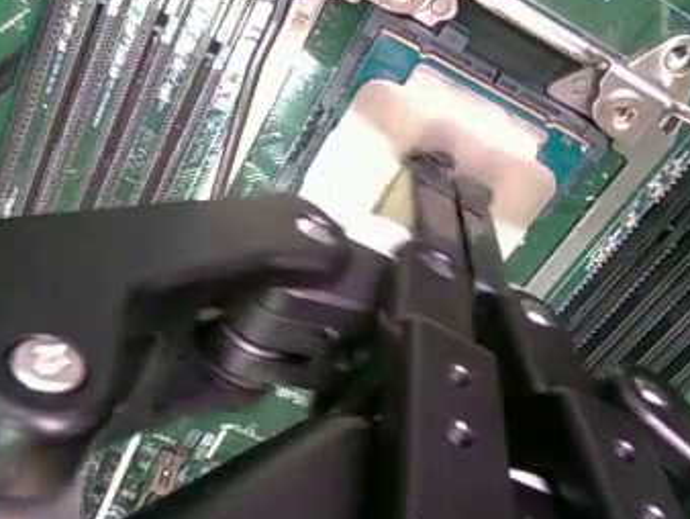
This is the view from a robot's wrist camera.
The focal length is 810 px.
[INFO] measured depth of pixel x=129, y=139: 0.159 metres
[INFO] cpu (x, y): x=378, y=119
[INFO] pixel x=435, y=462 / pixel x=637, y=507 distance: 0.024 metres
